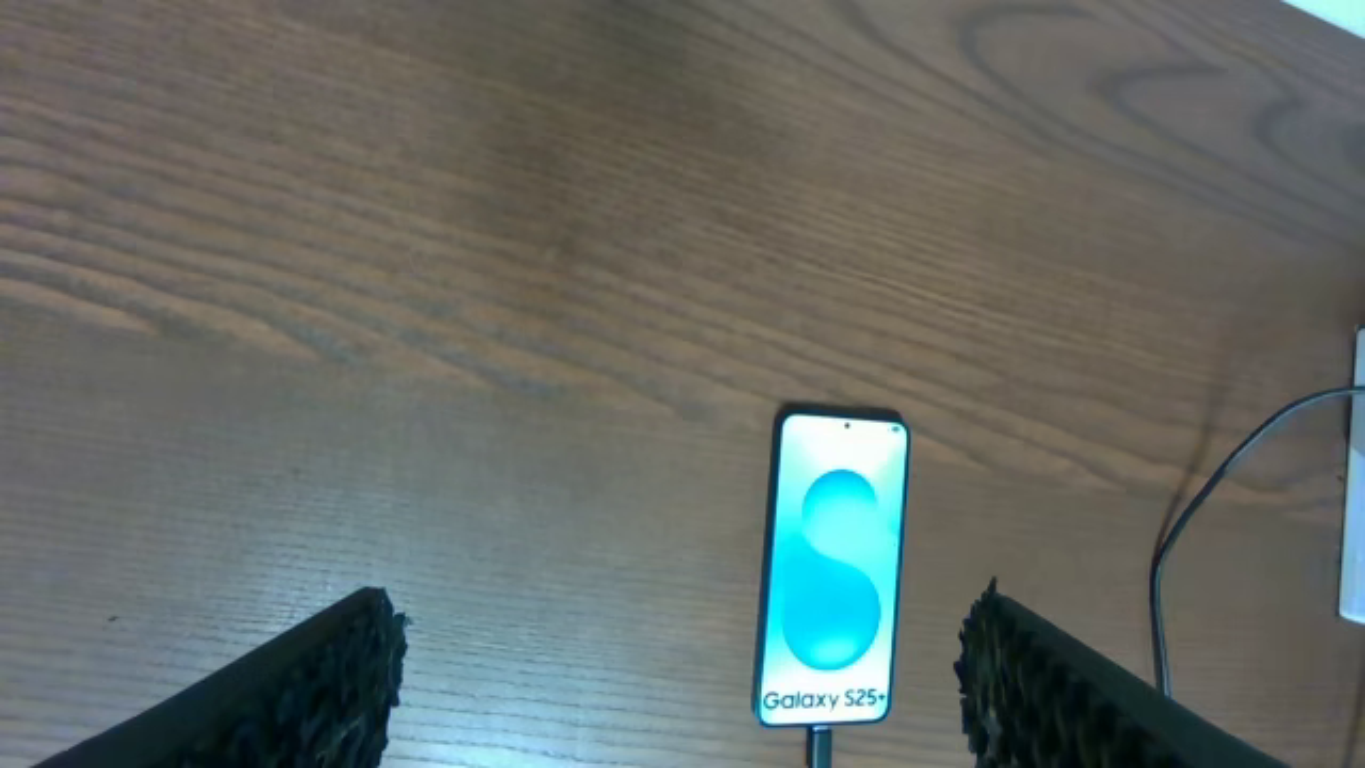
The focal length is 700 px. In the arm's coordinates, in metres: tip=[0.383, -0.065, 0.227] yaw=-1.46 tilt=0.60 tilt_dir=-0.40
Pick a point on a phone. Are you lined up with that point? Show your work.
Phone: at (841, 446)
Spot straight below the gripper: (522, 485)
Error right in the picture ≈ 0.157 m
Error up in the picture ≈ 0.019 m
Picture right, in the arm's axes = (cos(yaw), sin(yaw)) = (cos(-1.46), sin(-1.46)) = (0.111, -0.994)
Picture up, in the arm's axes = (-sin(yaw), cos(yaw)) = (0.994, 0.111)
Move = error right × picture right + error up × picture up = 0.157 × (0.111, -0.994) + 0.019 × (0.994, 0.111) = (0.036, -0.154) m
Target = tip + move = (0.383, -0.065) + (0.036, -0.154) = (0.419, -0.219) m
Distance to move = √(0.036² + (-0.154)²) = 0.158 m
Lined up (within 0.02 m)? 0.158 ≥ 0.02, so no
